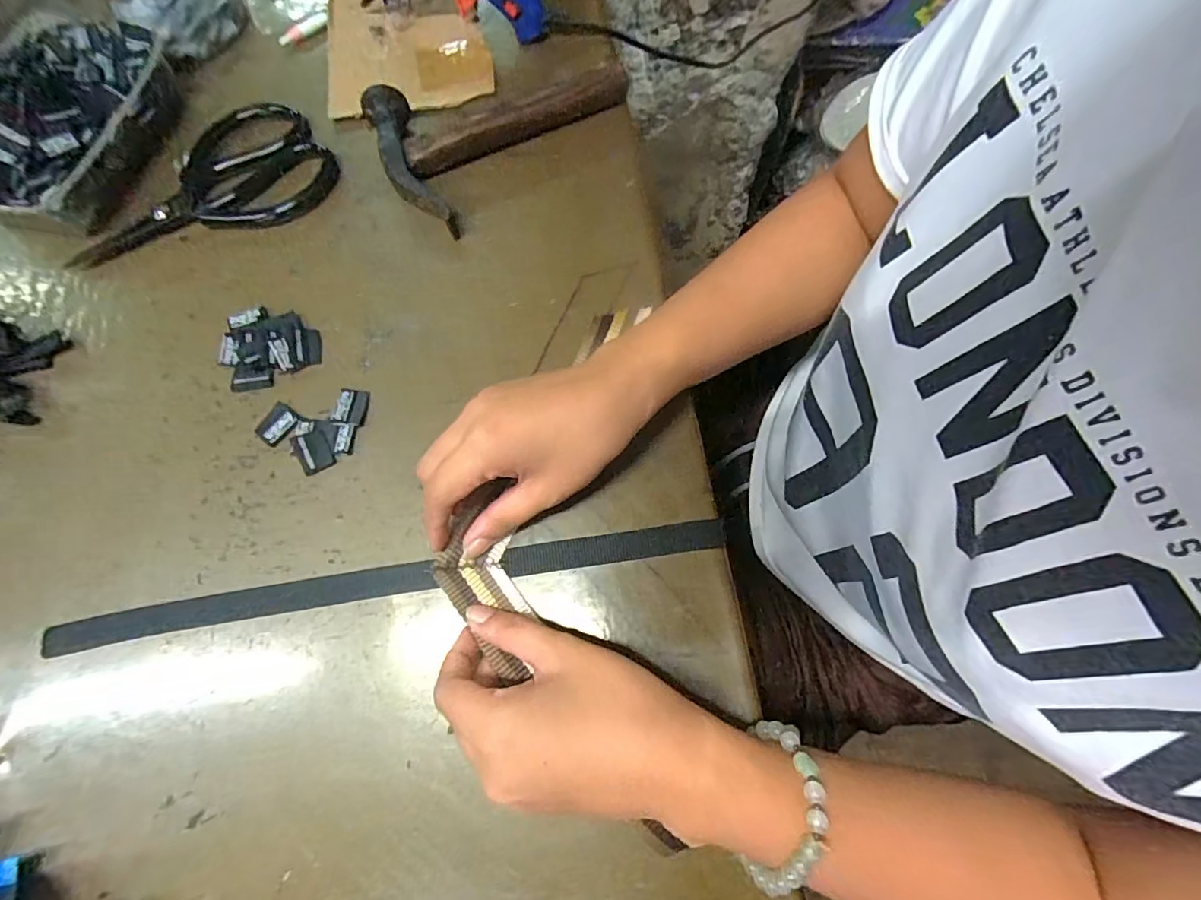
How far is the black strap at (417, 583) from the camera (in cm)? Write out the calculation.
Edges: (42, 639), (722, 527)
Real size ≈ 38.1 cm
Size in pixels = √((722 - 42)² + (639 - 527)²) = 689 px
Focal length ≈ 520 px
Depth = focal length · real size / size in pixels = 520 · 38.1 / 689 = 28.8 cm
